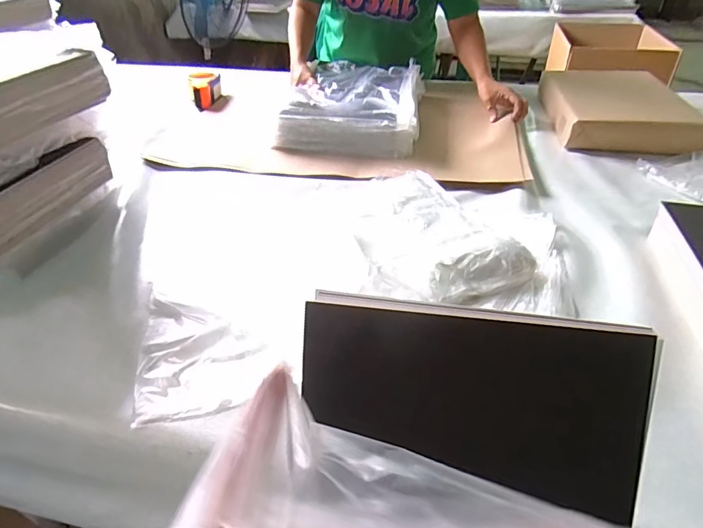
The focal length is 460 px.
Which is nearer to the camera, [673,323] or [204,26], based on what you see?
[673,323]

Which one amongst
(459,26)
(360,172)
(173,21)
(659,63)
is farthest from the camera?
(173,21)

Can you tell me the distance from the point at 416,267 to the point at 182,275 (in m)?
0.30

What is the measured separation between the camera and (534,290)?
0.59 metres

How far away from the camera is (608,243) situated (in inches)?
27.02

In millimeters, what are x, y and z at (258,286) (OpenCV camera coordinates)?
(-115, 28, 573)

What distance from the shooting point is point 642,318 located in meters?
0.55

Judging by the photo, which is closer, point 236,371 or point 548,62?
point 236,371

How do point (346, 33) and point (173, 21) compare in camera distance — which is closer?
point (346, 33)

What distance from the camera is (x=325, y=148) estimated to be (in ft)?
3.07

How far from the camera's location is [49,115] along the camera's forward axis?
23.19 inches

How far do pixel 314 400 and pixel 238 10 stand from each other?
7.353ft

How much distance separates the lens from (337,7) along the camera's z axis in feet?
3.91

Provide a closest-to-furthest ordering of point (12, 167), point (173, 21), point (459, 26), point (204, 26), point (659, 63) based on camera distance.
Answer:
point (12, 167)
point (459, 26)
point (659, 63)
point (204, 26)
point (173, 21)

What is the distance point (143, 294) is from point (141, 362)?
11.1 centimetres

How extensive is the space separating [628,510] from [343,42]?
4.085ft

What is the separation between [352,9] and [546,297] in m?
0.93

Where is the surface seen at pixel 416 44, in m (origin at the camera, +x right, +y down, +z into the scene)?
(0.177, -0.600, 1.262)

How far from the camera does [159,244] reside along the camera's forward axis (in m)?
0.63

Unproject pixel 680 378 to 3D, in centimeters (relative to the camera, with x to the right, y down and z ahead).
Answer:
(34.2, 11.9, 48.0)

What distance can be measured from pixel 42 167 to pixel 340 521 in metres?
0.67

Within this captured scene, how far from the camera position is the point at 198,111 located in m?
1.15

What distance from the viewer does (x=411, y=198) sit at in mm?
751
